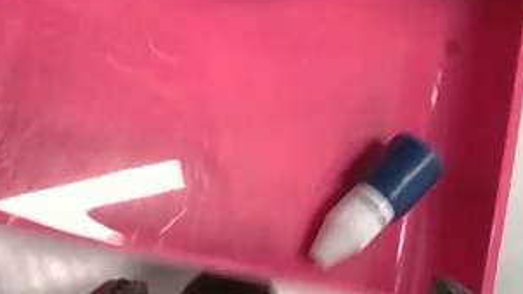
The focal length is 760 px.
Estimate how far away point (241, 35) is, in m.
0.238
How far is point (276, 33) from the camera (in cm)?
24.5
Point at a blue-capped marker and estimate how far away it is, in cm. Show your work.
Location: (404, 175)
Opposite edges: (323, 266), (427, 145)
Apparent size = √((427 - 323)² + (266 - 145)²) = 160 px
Actual size ≈ 5.4 cm
Distance from the camera = focal length × actual size / apparent size = 760 × 5.4 / 160 = 25.6 cm
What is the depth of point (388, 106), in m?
0.265
